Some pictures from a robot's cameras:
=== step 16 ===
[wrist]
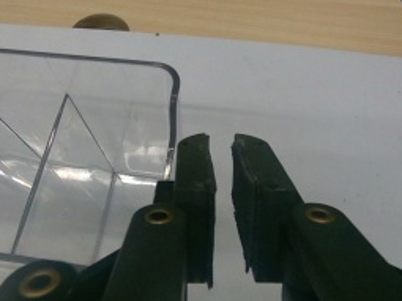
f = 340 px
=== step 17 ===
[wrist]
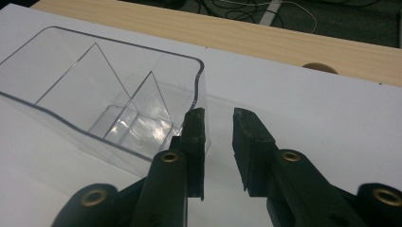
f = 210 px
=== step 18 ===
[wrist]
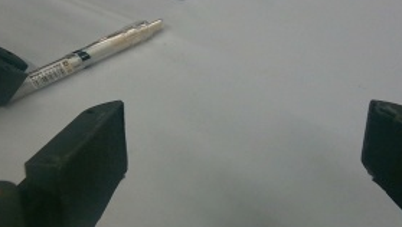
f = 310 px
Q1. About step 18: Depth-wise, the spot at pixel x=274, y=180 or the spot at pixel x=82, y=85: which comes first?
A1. Pretty sure it's the spot at pixel x=274, y=180.

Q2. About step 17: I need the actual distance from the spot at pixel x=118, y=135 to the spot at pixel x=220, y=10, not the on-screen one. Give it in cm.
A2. About 151.8 centimetres.

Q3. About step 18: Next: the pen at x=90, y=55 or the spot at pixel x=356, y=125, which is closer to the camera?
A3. Looks like the spot at pixel x=356, y=125.

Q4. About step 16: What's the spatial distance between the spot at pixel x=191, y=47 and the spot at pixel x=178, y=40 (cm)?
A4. Around 1.1 centimetres.

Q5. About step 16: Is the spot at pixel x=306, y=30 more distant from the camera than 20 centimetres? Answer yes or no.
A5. yes

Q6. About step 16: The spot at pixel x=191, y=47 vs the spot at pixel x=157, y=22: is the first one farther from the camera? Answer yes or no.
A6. no

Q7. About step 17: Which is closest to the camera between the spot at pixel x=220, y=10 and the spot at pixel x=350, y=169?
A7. the spot at pixel x=350, y=169

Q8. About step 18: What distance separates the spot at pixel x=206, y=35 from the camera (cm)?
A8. Depth: 21.2 centimetres.

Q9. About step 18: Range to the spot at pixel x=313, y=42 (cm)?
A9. Somewhere near 20.0 centimetres.

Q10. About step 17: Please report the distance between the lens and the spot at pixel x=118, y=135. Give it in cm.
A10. 21.4 centimetres, roughly.

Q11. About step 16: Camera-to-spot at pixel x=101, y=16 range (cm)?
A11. Approximately 28.8 centimetres.

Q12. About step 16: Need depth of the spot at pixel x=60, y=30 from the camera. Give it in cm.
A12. Maybe 24.6 centimetres.

